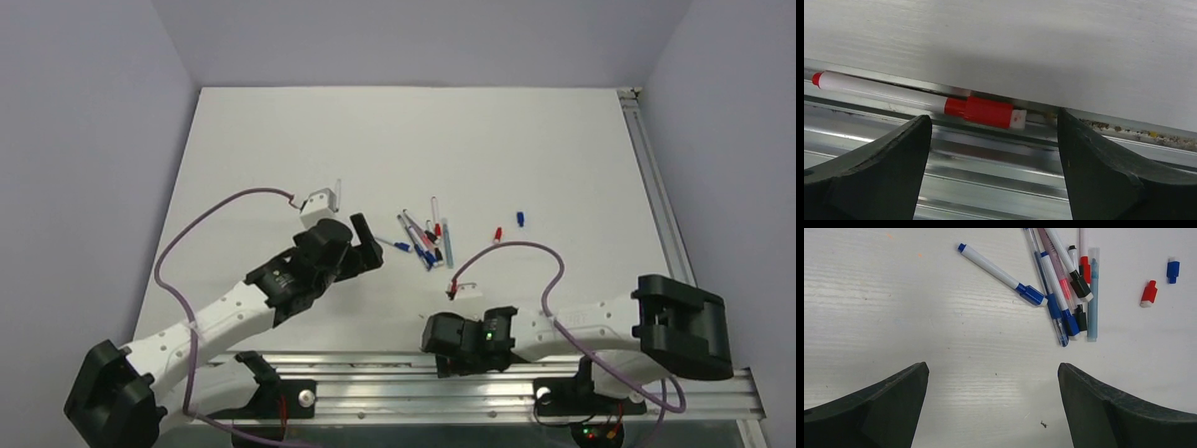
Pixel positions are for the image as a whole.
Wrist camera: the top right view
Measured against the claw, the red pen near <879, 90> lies left.
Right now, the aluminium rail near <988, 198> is 0.049 meters from the gripper tips.
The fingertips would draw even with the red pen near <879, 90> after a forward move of 0.006 meters.
